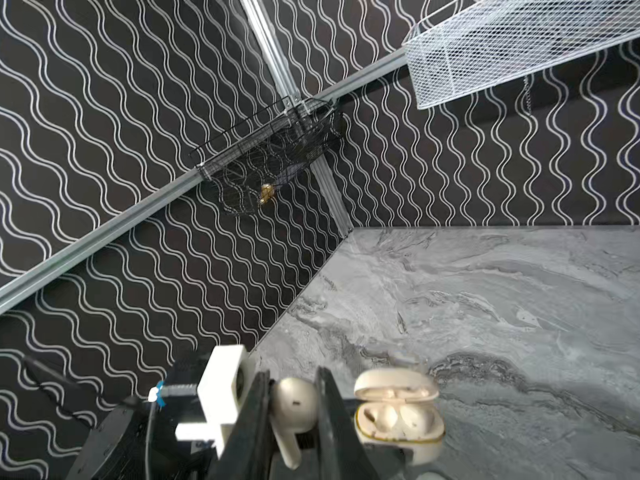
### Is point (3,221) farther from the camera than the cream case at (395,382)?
Yes

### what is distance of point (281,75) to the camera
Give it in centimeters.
About 74.4 cm

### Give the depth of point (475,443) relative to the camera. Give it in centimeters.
About 35.5 cm

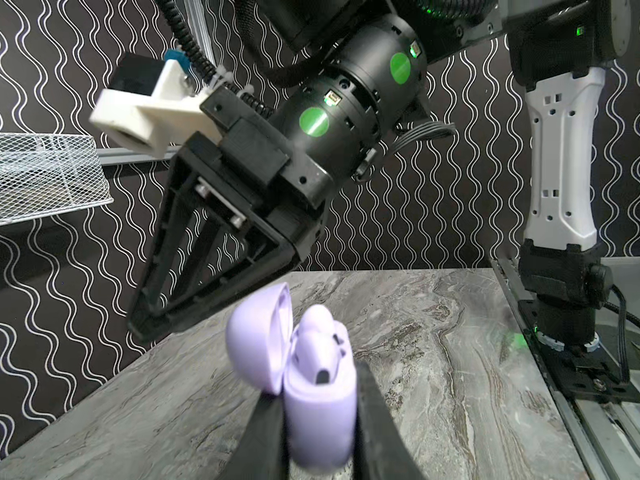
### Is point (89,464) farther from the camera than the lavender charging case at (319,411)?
Yes

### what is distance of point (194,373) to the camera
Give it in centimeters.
About 49.9 cm

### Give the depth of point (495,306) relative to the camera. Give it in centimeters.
About 50.1 cm

